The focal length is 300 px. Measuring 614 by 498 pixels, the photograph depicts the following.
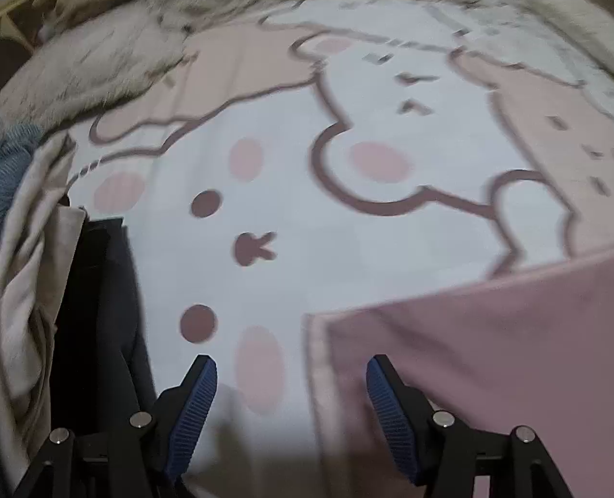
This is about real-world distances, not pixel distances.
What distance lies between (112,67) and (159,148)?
0.188 metres

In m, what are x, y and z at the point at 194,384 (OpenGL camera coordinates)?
(-0.038, -0.045, -0.088)

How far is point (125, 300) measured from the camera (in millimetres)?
166

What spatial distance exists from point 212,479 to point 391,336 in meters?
0.136

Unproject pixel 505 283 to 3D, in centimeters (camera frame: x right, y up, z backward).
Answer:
(12.8, -1.8, -16.0)

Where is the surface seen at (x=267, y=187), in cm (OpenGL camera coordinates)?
(-2.8, 4.5, -21.4)

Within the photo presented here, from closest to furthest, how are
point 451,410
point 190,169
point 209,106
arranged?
point 451,410 < point 190,169 < point 209,106

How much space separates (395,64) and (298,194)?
208 mm

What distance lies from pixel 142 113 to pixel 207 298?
0.261 m

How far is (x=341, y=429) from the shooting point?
0.451 ft

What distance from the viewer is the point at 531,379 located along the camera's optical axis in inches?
5.16

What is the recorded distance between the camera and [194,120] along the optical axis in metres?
0.265

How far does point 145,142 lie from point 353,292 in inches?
10.05

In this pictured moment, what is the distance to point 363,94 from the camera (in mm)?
252

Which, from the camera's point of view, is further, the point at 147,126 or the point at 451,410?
the point at 147,126

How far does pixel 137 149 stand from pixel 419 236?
27.4 cm

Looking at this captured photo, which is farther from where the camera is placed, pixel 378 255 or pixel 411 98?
pixel 411 98

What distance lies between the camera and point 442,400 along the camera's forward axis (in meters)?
0.137

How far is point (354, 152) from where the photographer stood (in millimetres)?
220

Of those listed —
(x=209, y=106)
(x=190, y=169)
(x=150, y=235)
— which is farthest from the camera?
(x=209, y=106)

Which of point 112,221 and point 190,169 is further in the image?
point 190,169

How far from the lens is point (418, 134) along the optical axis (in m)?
0.223

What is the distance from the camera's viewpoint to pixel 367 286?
17.3 cm
